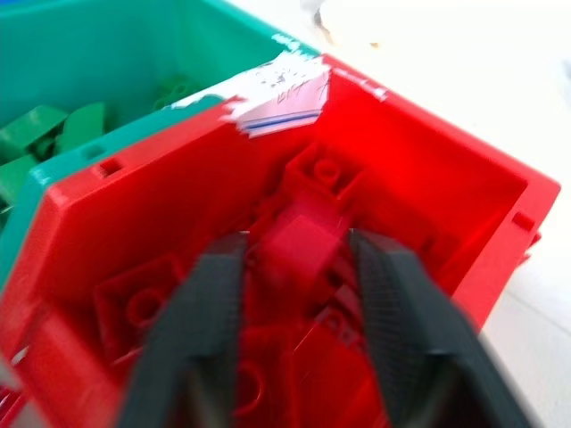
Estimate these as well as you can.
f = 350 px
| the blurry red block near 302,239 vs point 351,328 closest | blurry red block near 302,239 |
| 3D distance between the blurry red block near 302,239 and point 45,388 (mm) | 93 |
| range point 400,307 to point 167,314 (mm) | 43 |
